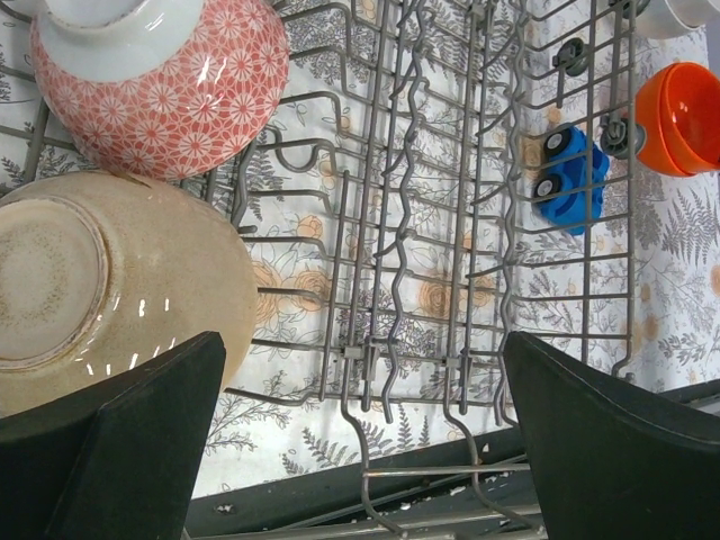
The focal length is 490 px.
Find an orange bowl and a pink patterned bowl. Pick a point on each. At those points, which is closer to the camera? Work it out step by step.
Orange bowl: at (700, 120), depth ≈ 48.9 cm
Pink patterned bowl: at (163, 70), depth ≈ 18.7 cm
Comparison: 18.7 < 48.9
Closer to the camera: pink patterned bowl
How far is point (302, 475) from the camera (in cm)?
30.1
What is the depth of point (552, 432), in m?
0.11
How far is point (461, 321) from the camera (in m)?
0.38
